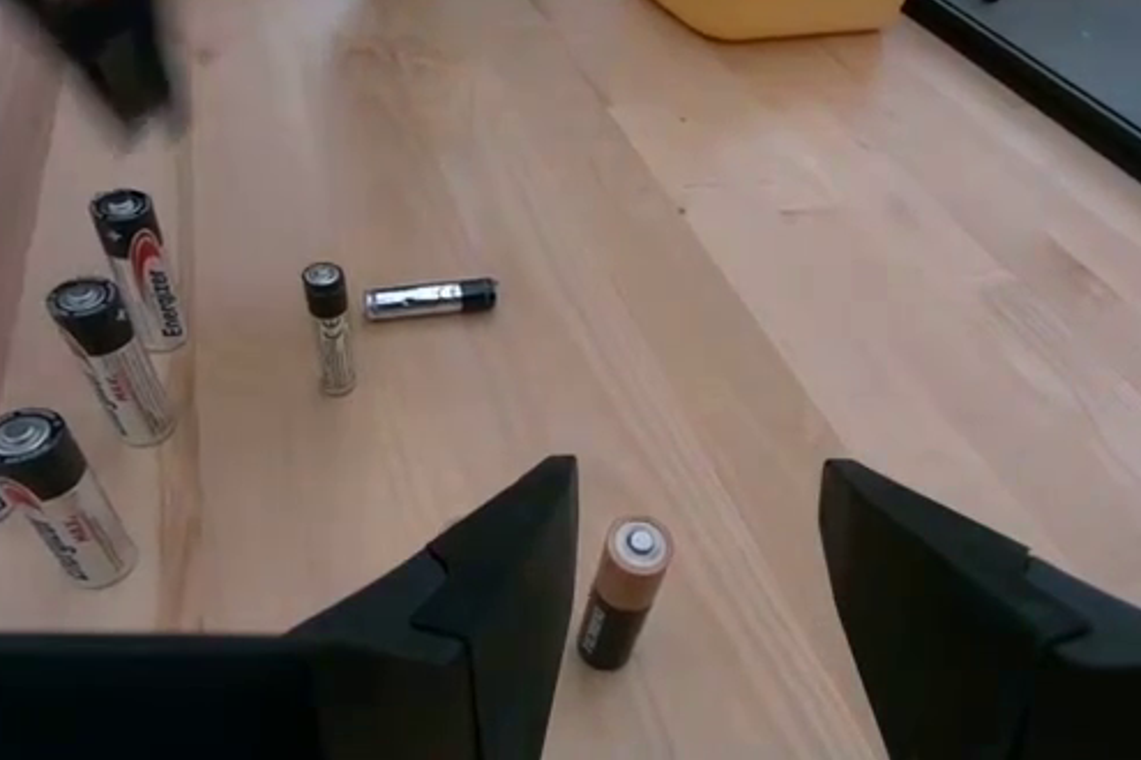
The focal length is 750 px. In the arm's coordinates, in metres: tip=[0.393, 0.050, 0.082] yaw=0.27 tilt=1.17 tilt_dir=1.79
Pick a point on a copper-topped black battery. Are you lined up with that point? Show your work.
Copper-topped black battery: pixel (628, 590)
Going straight down, the gripper lands at: (632, 720)
Error right in the image ~ -0.007 m
Error up in the image ~ 0.010 m
Image right, in the arm's axes = (cos(yaw), sin(yaw)) = (cos(0.27), sin(0.27)) = (0.964, 0.267)
Image up, in the arm's axes = (-sin(yaw), cos(yaw)) = (-0.267, 0.964)
Move = error right * image right + error up * image up = -0.007 * (0.964, 0.267) + 0.010 * (-0.267, 0.964) = (-0.009, 0.008) m
Goal = tip + move = (0.393, 0.050) + (-0.009, 0.008) = (0.384, 0.058) m
Length of the move = sqrt((-0.009)**2 + 0.008**2) = 0.012 m
Lined up (within 0.02 m)? 0.012 < 0.02, so yes
